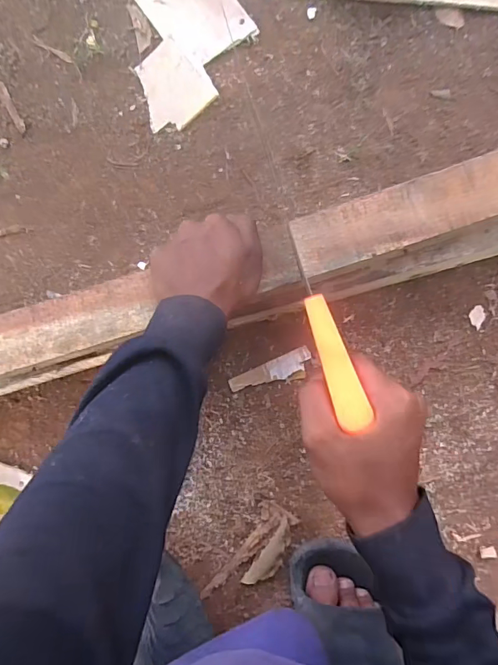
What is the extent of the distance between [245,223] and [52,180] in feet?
1.002

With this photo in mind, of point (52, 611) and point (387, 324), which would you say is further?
point (387, 324)

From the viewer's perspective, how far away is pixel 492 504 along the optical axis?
1.507ft

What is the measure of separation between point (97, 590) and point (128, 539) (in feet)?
0.099

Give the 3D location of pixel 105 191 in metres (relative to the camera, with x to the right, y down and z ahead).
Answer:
(-0.178, -0.175, 0.544)

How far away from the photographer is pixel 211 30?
526 millimetres

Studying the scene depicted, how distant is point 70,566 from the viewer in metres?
0.225

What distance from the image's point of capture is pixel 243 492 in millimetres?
491

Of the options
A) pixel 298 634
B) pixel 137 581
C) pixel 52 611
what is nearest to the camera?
pixel 52 611

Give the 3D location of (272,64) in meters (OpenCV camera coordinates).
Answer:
(0.028, -0.321, 0.525)

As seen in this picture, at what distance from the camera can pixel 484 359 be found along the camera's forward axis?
1.542ft

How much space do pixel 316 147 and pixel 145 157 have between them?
209mm

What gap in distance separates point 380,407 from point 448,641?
144 mm

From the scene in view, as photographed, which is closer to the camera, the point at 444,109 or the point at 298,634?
the point at 298,634

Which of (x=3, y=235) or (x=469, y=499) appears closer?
(x=469, y=499)

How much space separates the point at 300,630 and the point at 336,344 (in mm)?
261

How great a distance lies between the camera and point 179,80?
0.532 metres

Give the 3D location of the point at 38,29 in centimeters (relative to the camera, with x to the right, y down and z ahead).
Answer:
(-27.2, -39.2, 56.7)

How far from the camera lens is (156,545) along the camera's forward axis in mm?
276

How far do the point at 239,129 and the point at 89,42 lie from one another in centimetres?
22.9

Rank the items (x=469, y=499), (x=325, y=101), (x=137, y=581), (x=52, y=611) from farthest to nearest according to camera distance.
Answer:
(x=325, y=101)
(x=469, y=499)
(x=137, y=581)
(x=52, y=611)

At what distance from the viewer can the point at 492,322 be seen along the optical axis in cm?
47.2

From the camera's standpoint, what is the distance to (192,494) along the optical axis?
0.499 metres
